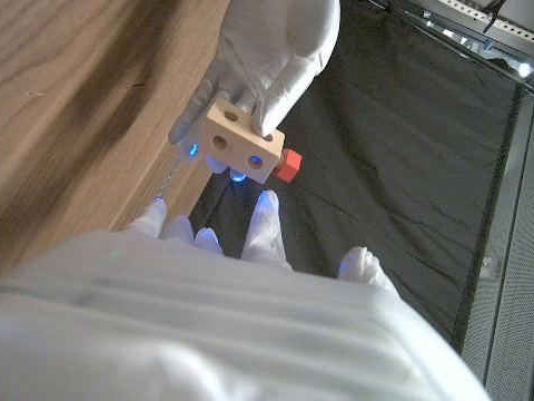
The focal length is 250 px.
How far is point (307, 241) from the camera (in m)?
0.715
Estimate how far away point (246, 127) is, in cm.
20.6
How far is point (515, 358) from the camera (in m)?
1.127
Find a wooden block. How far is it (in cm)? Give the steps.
Position in the image: (229, 140)
Opposite edges: (204, 120), (277, 163)
Size in pixels = sqrt((277 - 204)^2 + (163 - 120)^2) = 85 px
True size ≈ 6.8 cm
Depth = focal length * true size / size in pixels = 250 * 6.8 / 85 = 20.0 cm
